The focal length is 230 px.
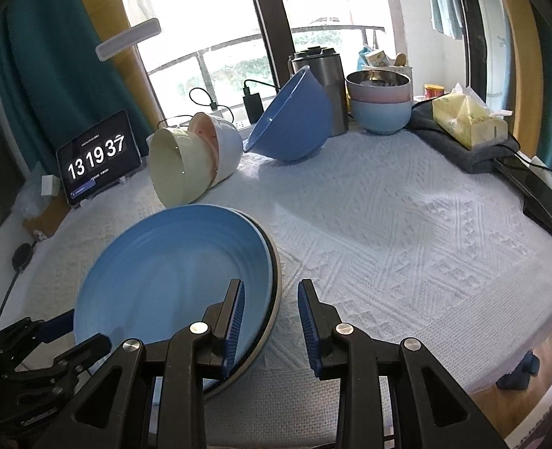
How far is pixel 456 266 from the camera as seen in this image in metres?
0.149

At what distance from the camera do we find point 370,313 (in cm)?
14.7

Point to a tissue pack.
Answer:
(466, 120)

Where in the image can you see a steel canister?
[329, 87]

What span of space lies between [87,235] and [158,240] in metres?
0.266

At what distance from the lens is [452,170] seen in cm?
23.5

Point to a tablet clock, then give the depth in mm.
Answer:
(95, 161), 418 mm

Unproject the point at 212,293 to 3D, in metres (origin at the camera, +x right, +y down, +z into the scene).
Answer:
(-0.048, 0.052, 0.161)

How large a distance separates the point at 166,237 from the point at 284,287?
12.2 cm

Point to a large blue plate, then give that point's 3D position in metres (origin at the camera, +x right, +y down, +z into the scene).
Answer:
[177, 272], at (-0.086, 0.042, 0.182)

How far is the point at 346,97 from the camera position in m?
0.339

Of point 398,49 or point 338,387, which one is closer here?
point 338,387

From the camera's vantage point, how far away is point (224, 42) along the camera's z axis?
1408 mm

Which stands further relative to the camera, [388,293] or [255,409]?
[388,293]

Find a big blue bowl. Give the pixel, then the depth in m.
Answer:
(292, 116), 0.242 m

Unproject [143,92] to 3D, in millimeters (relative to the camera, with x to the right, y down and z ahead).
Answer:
(-315, -316, 409)

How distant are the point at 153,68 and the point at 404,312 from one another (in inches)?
88.33

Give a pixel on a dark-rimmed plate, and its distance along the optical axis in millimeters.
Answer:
[278, 279], 139 millimeters

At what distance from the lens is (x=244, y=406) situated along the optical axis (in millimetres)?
114

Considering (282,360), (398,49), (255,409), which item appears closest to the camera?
(255,409)

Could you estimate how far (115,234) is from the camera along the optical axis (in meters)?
0.297

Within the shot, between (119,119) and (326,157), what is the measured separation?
19.69 inches

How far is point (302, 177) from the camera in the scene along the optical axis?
297mm
